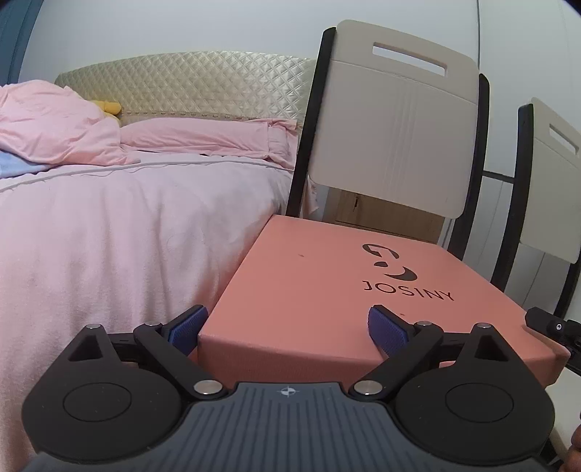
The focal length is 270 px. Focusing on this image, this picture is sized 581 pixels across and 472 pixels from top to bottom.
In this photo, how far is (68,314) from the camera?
8.9 cm

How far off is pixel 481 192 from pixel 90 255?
136.8 centimetres

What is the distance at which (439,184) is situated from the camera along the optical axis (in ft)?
1.373

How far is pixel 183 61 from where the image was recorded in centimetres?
102.9

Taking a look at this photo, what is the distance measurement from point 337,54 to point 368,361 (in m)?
0.485

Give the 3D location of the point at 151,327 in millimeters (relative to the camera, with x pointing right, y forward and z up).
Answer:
(-53, 93, -32)

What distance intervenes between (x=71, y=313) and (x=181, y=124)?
0.878m

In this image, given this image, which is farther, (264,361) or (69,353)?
(264,361)

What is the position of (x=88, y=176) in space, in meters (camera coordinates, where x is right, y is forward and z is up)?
(-0.217, 0.231, 0.073)

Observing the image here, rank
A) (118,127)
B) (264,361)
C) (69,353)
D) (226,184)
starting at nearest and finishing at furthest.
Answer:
(69,353)
(264,361)
(226,184)
(118,127)

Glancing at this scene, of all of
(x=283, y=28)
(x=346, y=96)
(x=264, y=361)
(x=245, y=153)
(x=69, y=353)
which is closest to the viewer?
(x=69, y=353)

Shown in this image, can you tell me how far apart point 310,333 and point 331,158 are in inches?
14.37

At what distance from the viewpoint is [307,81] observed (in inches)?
41.52

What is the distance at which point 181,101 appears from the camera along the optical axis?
1.081 meters

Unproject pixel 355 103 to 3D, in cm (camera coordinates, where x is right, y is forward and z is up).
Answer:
(11.5, 41.2, 24.1)

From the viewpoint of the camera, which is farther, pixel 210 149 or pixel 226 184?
pixel 210 149

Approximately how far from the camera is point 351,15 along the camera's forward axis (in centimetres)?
97.9

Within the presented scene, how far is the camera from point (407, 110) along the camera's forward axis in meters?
0.400

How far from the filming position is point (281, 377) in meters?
0.119

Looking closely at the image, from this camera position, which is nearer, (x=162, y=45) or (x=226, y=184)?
(x=226, y=184)

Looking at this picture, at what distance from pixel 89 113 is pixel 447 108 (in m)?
0.860

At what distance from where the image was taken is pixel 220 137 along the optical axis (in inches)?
31.18

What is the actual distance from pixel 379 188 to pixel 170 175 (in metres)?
0.329
